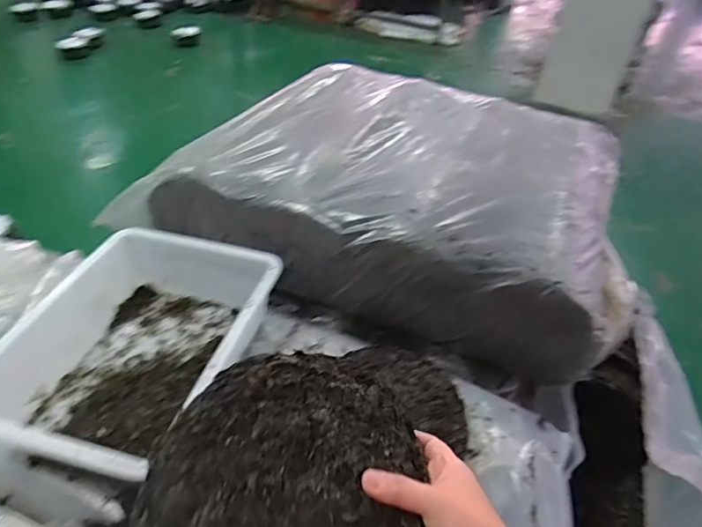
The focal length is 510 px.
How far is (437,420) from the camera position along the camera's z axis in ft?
2.04

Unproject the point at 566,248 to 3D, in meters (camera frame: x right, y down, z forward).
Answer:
(0.345, -0.025, 0.810)

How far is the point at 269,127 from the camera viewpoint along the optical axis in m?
1.06

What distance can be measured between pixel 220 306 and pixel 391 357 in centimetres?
31.3

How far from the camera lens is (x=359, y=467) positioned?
0.40m

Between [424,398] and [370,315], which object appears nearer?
[424,398]

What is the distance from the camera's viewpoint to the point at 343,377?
439 millimetres

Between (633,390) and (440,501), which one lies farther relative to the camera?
(633,390)

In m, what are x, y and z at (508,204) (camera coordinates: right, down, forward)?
(0.286, -0.106, 0.921)

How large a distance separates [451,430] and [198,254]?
464mm

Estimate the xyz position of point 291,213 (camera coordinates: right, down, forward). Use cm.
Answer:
(-9.4, -8.0, 82.2)

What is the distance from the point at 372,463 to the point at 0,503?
1.720 feet

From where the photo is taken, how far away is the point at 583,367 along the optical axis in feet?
2.48

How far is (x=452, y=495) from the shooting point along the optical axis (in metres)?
0.39

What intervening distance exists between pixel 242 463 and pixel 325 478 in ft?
0.21

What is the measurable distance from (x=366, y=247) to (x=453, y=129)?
1.349 ft

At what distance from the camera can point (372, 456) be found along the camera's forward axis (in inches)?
15.98

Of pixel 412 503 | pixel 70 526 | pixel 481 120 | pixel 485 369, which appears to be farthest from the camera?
pixel 481 120

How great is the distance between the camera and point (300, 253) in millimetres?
855

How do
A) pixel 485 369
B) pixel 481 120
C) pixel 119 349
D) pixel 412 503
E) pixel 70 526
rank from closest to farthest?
pixel 412 503 < pixel 70 526 < pixel 119 349 < pixel 485 369 < pixel 481 120

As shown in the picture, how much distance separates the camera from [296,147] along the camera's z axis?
3.257 ft

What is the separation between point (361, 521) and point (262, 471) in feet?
0.27
